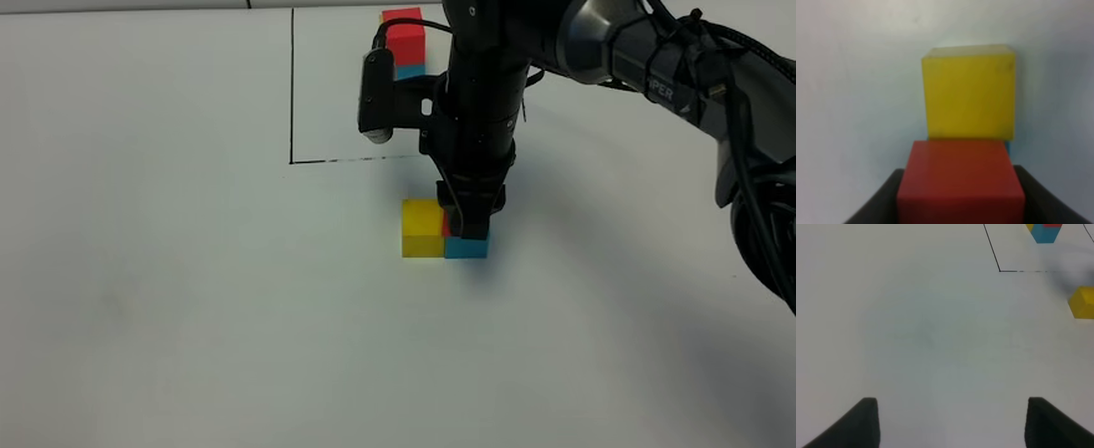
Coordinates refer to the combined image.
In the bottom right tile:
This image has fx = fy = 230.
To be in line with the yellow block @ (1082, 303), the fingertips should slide 21.3 centimetres to the right.
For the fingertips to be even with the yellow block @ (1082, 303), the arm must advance 26.5 centimetres.
